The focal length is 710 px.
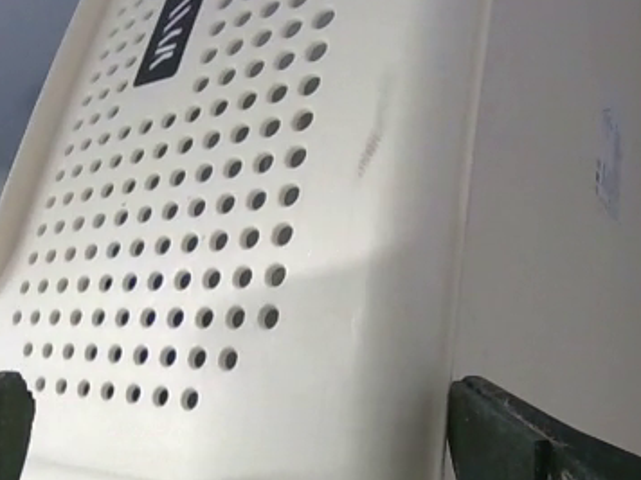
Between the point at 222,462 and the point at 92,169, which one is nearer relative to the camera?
the point at 222,462

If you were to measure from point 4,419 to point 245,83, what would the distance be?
114 millimetres

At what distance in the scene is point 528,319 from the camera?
0.17 metres

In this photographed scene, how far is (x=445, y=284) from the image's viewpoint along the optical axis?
0.15 meters

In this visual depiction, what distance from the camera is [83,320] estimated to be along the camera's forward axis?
0.649ft

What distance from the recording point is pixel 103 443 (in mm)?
174

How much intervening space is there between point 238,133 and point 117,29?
0.10 m

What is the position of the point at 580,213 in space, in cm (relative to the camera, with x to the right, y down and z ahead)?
(7.3, -0.7, 20.6)

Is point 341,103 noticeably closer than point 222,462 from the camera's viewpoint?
No

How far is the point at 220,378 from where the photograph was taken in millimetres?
159

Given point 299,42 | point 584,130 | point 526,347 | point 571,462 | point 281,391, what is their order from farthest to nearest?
1. point 584,130
2. point 299,42
3. point 526,347
4. point 281,391
5. point 571,462

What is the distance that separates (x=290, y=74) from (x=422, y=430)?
100 millimetres

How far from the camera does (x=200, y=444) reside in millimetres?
155

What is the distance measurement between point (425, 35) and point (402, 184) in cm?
4.0

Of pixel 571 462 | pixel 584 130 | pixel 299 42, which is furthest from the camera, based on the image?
pixel 584 130

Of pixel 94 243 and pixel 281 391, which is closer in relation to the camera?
pixel 281 391

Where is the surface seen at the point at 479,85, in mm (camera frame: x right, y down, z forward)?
(36, -35, 168)

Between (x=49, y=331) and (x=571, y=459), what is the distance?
159mm

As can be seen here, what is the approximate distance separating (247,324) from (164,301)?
0.03m

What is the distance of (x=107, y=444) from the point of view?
6.81 inches

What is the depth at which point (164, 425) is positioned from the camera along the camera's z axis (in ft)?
0.54

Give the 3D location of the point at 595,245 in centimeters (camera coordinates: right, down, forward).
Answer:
(7.9, 0.2, 21.2)

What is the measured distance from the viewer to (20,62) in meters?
0.72
